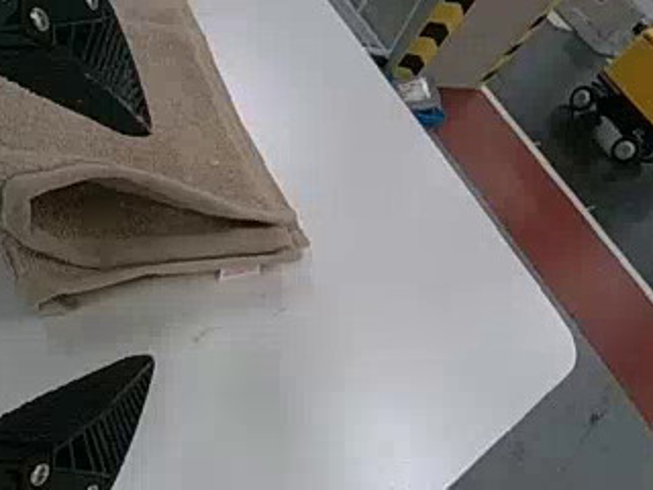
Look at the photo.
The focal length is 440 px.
- How far from the small white tag at (x=239, y=272) is point (x=586, y=303)?
- Around 220.7 centimeters, point to point.
- Estimate the distance from the camera to the small white tag at (x=239, y=272).
- About 27.4 centimeters.
- What's the distance to point (x=590, y=207) from the camera position?
- Depth: 268.2 centimeters.
- Point (x=362, y=82) — depth?
- Depth: 47.6 centimeters.
- Quick one: depth of point (x=178, y=121)?
- 30.6 centimeters, roughly.
